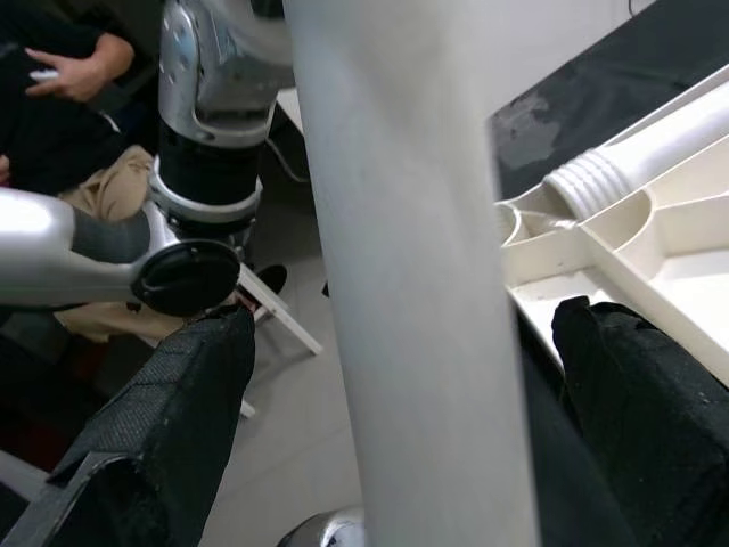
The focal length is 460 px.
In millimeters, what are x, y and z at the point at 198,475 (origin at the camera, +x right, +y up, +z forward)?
(-26, -33, 73)

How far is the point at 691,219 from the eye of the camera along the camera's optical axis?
0.847 ft

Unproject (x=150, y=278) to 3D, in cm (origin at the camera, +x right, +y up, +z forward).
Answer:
(-12.8, -0.6, 27.5)

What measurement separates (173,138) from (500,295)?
208 millimetres

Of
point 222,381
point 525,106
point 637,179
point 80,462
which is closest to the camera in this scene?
point 80,462

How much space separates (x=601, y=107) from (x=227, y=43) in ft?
1.152

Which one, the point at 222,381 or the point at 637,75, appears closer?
the point at 222,381

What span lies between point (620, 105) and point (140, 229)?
390 mm

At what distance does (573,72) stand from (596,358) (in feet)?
1.621

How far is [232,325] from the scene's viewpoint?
9.4 cm

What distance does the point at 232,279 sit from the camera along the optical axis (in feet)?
0.992

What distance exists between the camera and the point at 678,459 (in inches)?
2.50

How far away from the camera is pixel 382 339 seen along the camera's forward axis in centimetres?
9.9

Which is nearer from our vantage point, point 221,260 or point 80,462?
point 80,462

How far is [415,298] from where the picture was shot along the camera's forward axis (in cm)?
9.7

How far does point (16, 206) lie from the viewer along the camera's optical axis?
24.5cm

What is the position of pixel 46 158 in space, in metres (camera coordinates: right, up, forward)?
(-0.651, 0.222, 0.938)

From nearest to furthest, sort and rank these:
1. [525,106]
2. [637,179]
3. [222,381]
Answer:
[222,381] → [637,179] → [525,106]

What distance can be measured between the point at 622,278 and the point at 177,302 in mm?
266

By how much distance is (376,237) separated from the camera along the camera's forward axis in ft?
0.324

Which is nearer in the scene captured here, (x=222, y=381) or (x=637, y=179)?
(x=222, y=381)

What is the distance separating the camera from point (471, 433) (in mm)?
96

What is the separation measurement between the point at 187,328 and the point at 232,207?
0.200 meters
